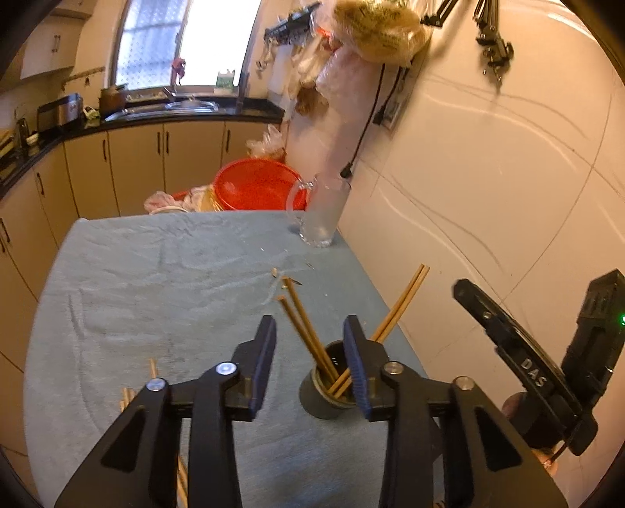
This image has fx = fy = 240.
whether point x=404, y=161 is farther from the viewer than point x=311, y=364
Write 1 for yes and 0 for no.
1
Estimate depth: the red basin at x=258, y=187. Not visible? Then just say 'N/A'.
about 95.7 cm
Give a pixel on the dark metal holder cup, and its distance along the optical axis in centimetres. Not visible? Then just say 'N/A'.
x=324, y=394, 22.3 cm
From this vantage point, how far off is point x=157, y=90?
about 121.2 cm
